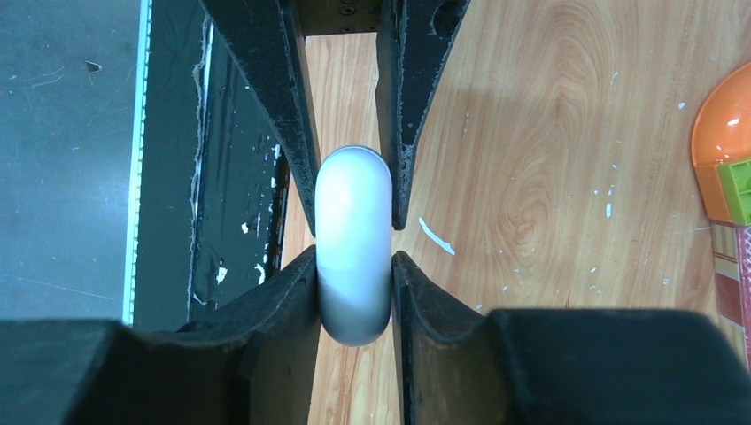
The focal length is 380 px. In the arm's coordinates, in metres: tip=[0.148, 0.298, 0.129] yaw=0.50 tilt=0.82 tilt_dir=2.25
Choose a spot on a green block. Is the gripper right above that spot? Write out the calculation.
Green block: pixel (736, 170)
Going straight down, the gripper lands at: (356, 256)
Gap right in the image ≈ 0.176 m
Gap up in the image ≈ 0.033 m
Image right, in the arm's axes = (cos(yaw), sin(yaw)) = (cos(0.50), sin(0.50)) = (0.878, 0.479)
Image up, in the arm's axes = (-sin(yaw), cos(yaw)) = (-0.479, 0.878)
Move = gap right × image right + gap up × image up = 0.176 × (0.878, 0.479) + 0.033 × (-0.479, 0.878) = (0.139, 0.113) m
New position = tip + move = (0.148, 0.298) + (0.139, 0.113) = (0.287, 0.411) m
Distance to move = √(0.139² + 0.113²) = 0.179 m
Lined up (within 0.02 m)? 0.179 ≥ 0.02, so no
